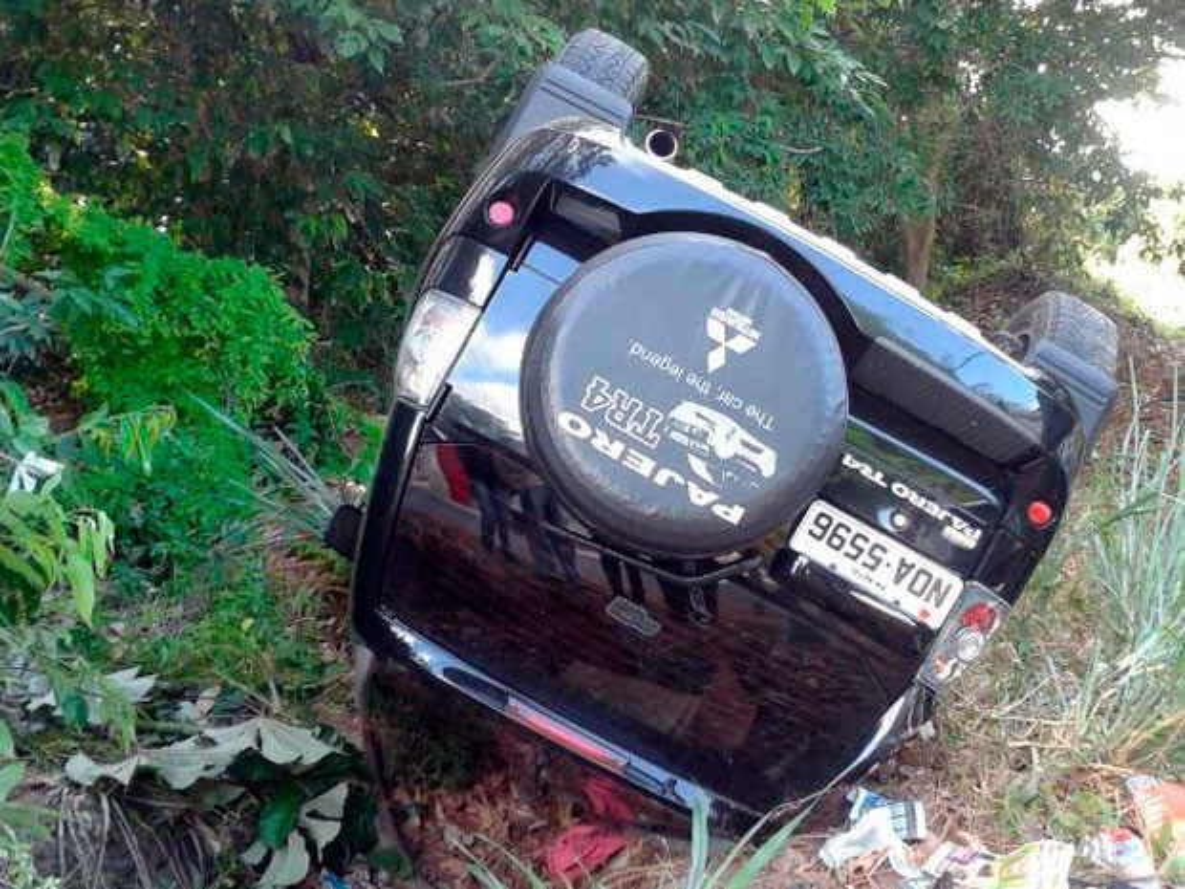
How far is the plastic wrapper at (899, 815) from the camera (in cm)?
297.1
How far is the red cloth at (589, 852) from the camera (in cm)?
300.0
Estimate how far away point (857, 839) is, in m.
2.88
